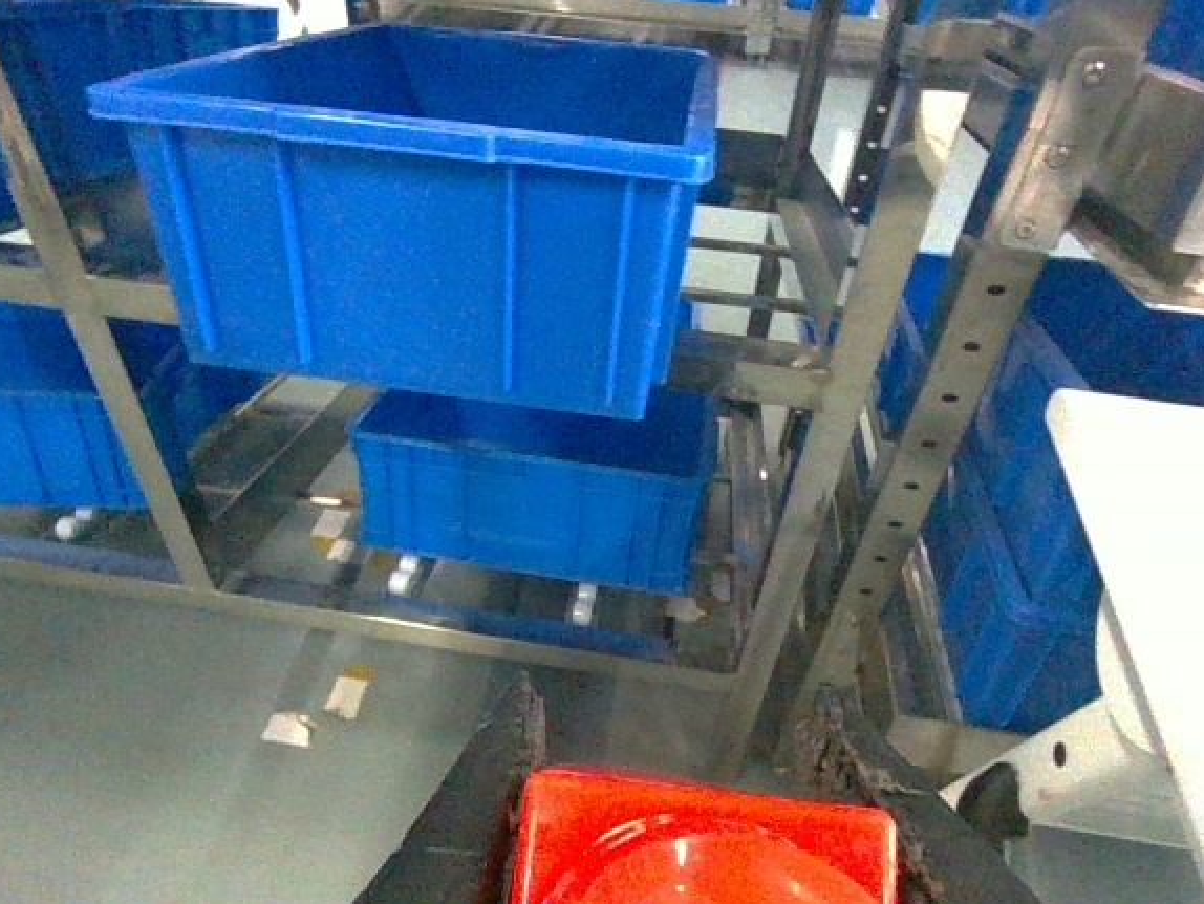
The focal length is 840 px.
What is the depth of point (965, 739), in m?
0.815
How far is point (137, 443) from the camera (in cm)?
84.1
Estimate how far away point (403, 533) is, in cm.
104.4
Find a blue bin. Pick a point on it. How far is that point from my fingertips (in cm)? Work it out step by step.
Where the fingertips would meet: at (669, 704), depth ≈ 10.1 cm
Blue bin: at (441, 212), depth ≈ 47.7 cm
Ahead = object depth - fingertip depth = 47.7 - 10.1 = 37.6 cm
Right of the fingertips ≈ -9.6 cm
Down from the fingertips ≈ -19.5 cm
Straight-line distance = sqrt(ahead^2 + right^2 + down^2) = sqrt(37.6^2 + (-9.6)^2 + (-19.5)^2) = 43.4 cm
